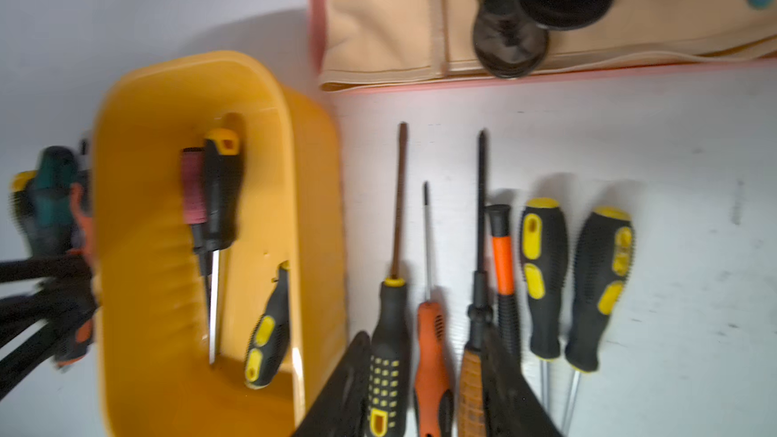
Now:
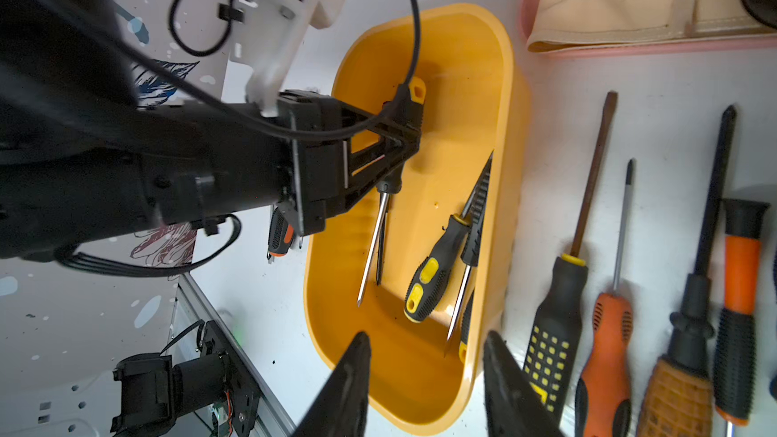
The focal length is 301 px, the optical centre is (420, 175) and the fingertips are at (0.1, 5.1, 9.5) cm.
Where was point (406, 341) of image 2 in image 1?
[263, 407]
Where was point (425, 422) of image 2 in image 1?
out of view
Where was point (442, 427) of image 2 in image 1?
out of view
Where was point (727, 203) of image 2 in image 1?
[489, 210]
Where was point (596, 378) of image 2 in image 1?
[423, 382]
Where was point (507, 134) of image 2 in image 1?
[298, 179]
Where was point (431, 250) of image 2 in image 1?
[265, 307]
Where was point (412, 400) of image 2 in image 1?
out of view
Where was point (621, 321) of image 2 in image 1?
[434, 325]
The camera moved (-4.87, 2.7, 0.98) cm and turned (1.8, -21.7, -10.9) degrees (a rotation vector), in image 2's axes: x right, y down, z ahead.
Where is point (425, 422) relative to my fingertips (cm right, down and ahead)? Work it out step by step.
Same point in image 1: out of view, so can't triangulate
Estimated depth ≈ 17.3 cm
Right of the camera ≈ 0.2 cm
Down from the camera ≈ 13.3 cm
From the fingertips = (right, down, depth) - fingertips = (0.2, 13.3, 17.3) - (0.1, 5.1, 9.5) = (0.1, 8.2, 7.8) cm
Would closing now pinch that exact spot? no
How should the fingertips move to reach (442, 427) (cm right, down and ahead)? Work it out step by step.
Same point in image 1: out of view, so can't triangulate
Estimated depth ≈ 16.5 cm
Right of the camera ≈ 1.2 cm
Down from the camera ≈ 13.0 cm
From the fingertips = (right, down, depth) - fingertips = (1.2, 13.0, 16.5) - (0.1, 5.1, 9.5) = (1.1, 7.9, 7.0) cm
Would closing now pinch that exact spot? no
